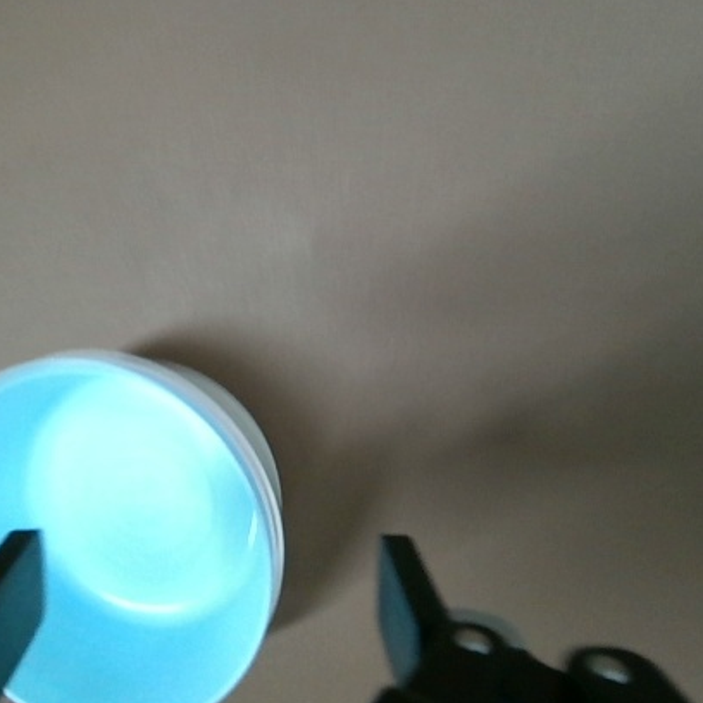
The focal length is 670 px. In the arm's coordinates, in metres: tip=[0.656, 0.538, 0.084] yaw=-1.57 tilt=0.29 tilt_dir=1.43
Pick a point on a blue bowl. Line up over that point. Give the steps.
Blue bowl: at (118, 545)
Where the gripper would land: (276, 480)
Offset right in the picture ≈ -0.065 m
Offset up in the picture ≈ -0.035 m
Picture right, in the arm's axes = (cos(yaw), sin(yaw)) = (cos(-1.57), sin(-1.57)) = (0.001, -1.000)
Picture up, in the arm's axes = (-sin(yaw), cos(yaw)) = (1.000, 0.001)
Move = offset right × picture right + offset up × picture up = -0.065 × (0.001, -1.000) + (-0.035) × (1.000, 0.001) = (-0.035, 0.065) m
Target = tip + move = (0.656, 0.538) + (-0.035, 0.065) = (0.621, 0.603) m
Length of the move = √((-0.035)² + 0.065²) = 0.074 m
Already lined up (within 0.02 m)? 0.074 ≥ 0.02, so no
